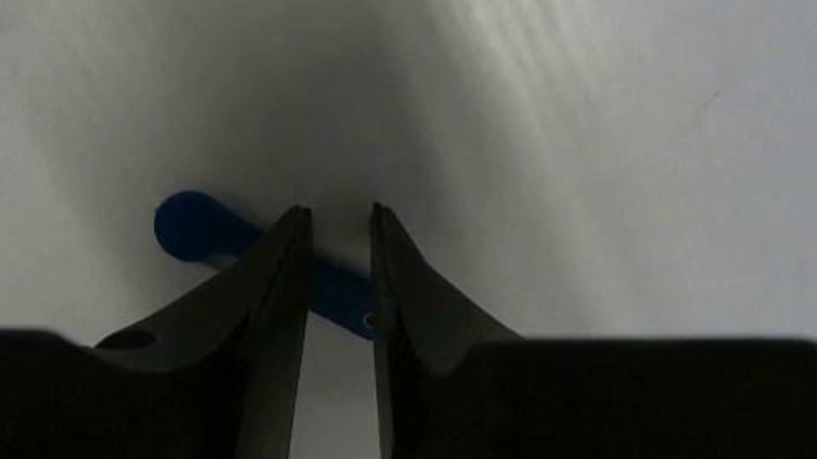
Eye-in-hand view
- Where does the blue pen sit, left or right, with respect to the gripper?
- Left for the blue pen.
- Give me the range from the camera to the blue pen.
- 14.7 cm or so.
